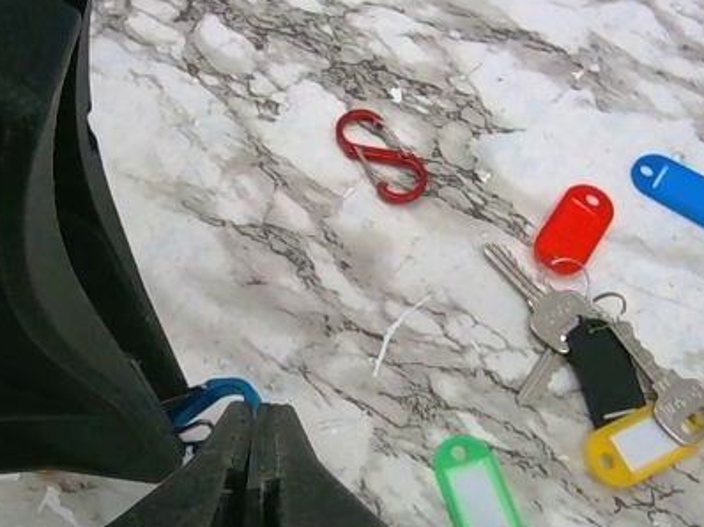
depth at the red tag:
28.1 cm.
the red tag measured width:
2.1 cm.
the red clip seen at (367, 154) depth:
29.5 cm.
